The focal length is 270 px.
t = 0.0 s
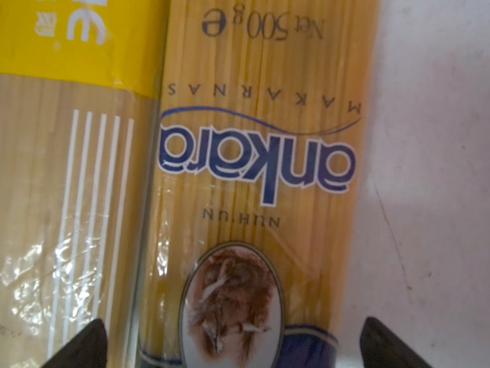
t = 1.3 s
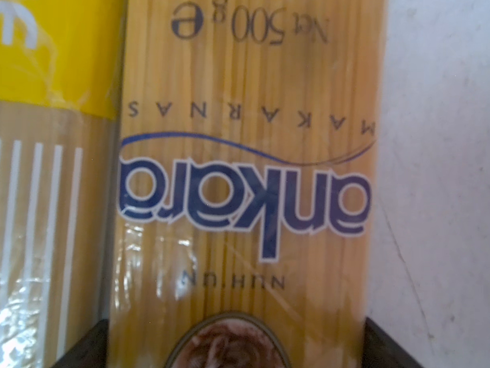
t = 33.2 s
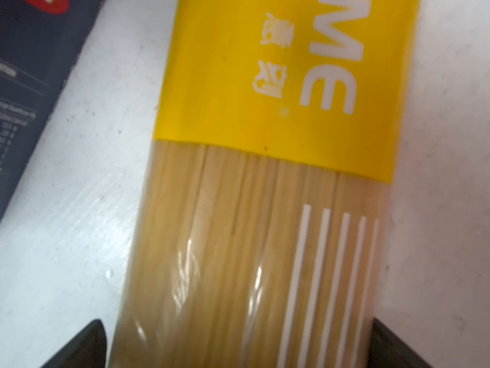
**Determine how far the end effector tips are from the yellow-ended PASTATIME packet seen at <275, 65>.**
approx 8.5 cm

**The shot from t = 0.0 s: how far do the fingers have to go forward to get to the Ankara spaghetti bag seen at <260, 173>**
Around 2.5 cm to go.

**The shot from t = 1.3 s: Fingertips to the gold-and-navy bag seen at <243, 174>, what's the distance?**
5.6 cm.

